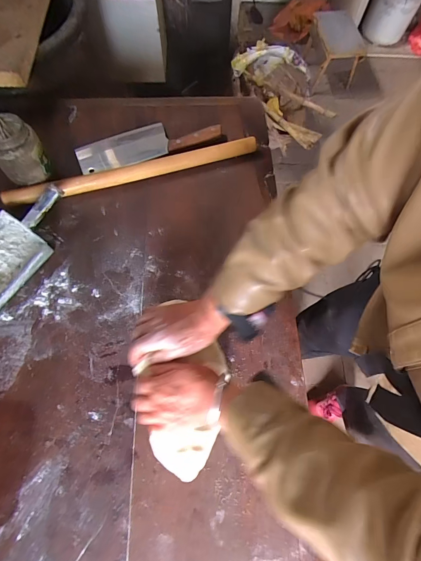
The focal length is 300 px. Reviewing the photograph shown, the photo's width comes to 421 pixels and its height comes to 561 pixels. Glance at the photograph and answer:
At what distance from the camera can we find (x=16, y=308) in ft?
1.66

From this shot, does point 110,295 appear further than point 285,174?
No

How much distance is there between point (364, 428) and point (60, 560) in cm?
60.5

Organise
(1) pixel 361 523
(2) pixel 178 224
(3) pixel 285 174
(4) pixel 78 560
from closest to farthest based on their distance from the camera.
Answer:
(1) pixel 361 523 → (4) pixel 78 560 → (2) pixel 178 224 → (3) pixel 285 174

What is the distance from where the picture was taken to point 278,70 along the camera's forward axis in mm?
1543

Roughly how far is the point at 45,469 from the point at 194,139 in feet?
2.05

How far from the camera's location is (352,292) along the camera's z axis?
64.9 cm

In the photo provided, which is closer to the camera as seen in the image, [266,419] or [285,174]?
[266,419]

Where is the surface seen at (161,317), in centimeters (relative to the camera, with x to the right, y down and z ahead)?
(-6.5, 4.9, 40.6)

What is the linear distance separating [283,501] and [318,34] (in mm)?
2180

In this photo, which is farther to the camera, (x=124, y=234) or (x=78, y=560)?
(x=124, y=234)

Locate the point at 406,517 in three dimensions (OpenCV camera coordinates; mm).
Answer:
(130, 158, 203)

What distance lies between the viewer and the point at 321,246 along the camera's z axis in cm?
31.1

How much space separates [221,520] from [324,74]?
6.422ft

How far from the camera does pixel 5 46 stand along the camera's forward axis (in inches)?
25.53

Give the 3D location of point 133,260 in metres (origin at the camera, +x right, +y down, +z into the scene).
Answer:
(-0.138, -0.037, 0.549)

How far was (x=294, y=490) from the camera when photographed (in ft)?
0.82

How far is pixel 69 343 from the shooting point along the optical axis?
1.601 ft

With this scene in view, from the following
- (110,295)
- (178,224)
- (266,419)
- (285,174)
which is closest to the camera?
(266,419)

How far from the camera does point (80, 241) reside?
564 mm

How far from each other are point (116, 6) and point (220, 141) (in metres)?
0.78

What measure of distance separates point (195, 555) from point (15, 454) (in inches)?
10.84

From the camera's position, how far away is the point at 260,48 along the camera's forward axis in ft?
4.18
